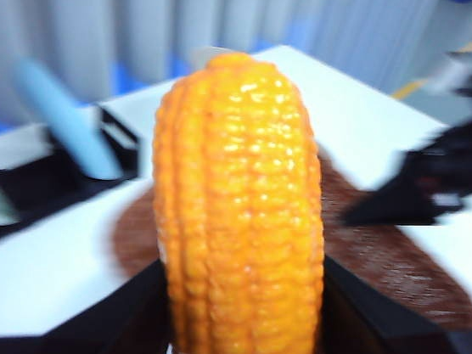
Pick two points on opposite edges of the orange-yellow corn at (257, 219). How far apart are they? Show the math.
Physical size ≈ 4.4 cm
Opposite edges: (156, 221), (322, 218)
Size in the image = sqrt((322 - 156)^2 + (221 - 218)^2) = 166 px
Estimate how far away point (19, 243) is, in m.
0.516
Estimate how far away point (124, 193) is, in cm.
61.0
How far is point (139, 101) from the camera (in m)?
0.806
